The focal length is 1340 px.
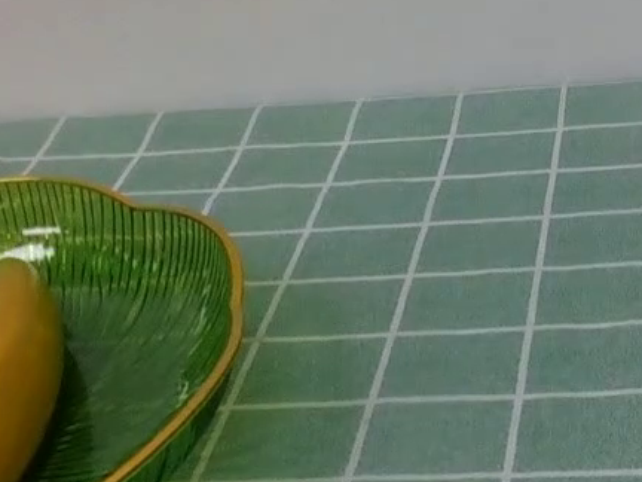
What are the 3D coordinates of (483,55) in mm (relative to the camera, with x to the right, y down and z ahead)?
(75, -85, 629)

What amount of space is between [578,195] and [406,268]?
3.14 inches

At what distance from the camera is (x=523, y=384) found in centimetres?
42.7

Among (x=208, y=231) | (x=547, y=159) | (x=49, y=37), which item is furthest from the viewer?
(x=49, y=37)

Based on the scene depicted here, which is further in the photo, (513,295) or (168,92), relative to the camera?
(168,92)

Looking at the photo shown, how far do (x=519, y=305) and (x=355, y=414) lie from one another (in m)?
0.077

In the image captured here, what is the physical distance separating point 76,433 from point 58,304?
0.077m

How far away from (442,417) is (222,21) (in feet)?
0.939

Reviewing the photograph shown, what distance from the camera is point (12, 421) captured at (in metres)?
0.397

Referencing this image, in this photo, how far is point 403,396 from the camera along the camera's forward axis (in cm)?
43.4

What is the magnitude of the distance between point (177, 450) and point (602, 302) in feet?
0.513

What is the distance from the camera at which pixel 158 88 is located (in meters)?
0.673

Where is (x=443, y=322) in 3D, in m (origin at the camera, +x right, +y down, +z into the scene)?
(0.042, 0.028, 0.468)

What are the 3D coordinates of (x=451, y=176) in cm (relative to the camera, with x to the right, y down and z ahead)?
(5.4, -2.7, 56.4)

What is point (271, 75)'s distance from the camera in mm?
656

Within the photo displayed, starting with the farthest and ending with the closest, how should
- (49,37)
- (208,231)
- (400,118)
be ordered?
1. (49,37)
2. (400,118)
3. (208,231)

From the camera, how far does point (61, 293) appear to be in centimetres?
50.8

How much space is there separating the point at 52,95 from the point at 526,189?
0.260 meters

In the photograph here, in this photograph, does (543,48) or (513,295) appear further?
(543,48)

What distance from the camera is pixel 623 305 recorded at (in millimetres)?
457

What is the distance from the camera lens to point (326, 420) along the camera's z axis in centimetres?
43.0

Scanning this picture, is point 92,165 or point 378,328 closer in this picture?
point 378,328

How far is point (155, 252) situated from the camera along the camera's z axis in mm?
490
